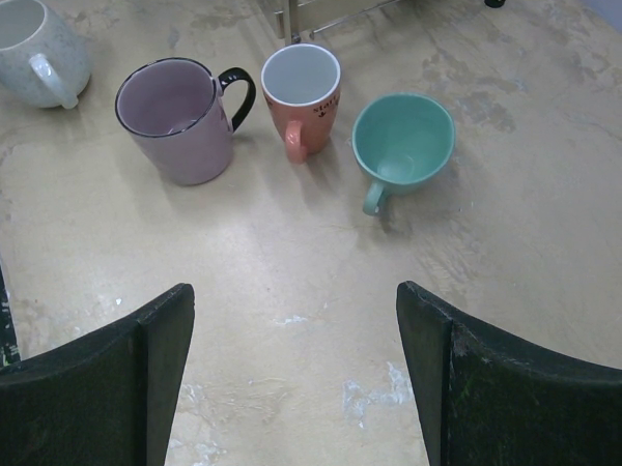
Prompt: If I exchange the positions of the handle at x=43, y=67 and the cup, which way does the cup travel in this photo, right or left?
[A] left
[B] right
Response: A

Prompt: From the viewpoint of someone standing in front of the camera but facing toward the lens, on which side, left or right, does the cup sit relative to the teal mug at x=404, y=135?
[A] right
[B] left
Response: A

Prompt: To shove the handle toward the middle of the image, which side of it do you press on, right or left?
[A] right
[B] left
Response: B

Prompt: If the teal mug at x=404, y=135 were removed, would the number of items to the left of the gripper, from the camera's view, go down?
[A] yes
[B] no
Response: B

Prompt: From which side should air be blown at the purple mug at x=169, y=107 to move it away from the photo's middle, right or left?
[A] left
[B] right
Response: B

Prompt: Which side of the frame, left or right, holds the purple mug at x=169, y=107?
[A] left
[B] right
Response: A

